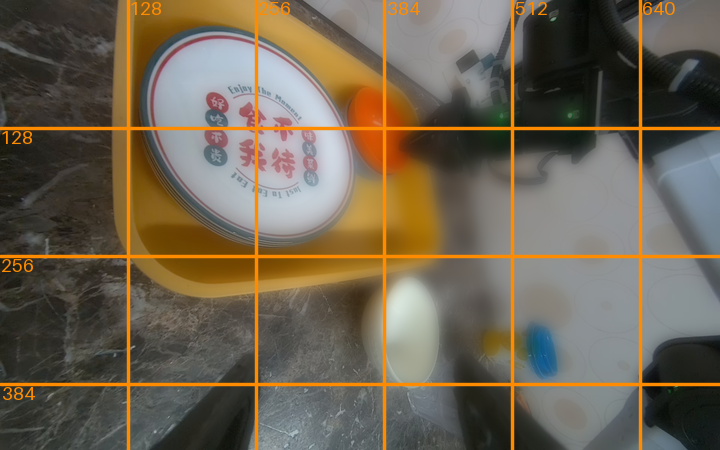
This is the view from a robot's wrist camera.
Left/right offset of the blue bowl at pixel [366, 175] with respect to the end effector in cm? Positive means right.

1.7

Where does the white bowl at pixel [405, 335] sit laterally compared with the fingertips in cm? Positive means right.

7.0

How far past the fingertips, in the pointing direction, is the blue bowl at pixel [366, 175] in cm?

27.9

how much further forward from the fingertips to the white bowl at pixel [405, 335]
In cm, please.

18.6

